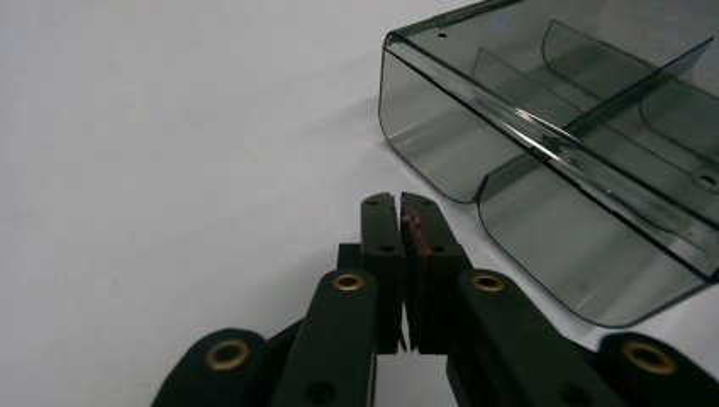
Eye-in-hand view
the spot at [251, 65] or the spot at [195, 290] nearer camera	the spot at [195, 290]
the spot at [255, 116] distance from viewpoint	7.2 inches
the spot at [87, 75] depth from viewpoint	7.7 inches
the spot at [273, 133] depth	6.9 inches
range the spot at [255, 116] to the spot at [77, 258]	3.8 inches
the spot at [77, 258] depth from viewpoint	5.2 inches
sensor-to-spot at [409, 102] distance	5.7 inches
